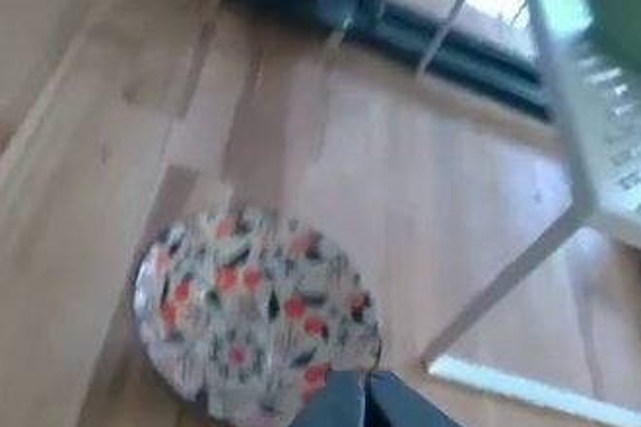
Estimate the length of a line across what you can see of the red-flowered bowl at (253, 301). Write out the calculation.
Physical size ≈ 11.1 cm
Opposite edges: (158, 369), (342, 253)
Size in the image = √((342 − 158)² + (369 − 253)²) = 218 px
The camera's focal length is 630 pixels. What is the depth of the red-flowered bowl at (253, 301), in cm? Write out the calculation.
Depth = focal length × physical size / size in the image = 630 × 11.1 / 218 = 32.1 cm
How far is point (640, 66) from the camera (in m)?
0.350
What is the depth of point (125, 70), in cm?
43.5
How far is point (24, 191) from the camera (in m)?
0.349
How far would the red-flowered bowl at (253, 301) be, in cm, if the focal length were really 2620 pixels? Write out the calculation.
Depth = focal length × physical size / size in the image = 2620 × 11.1 / 218 = 133.4 cm
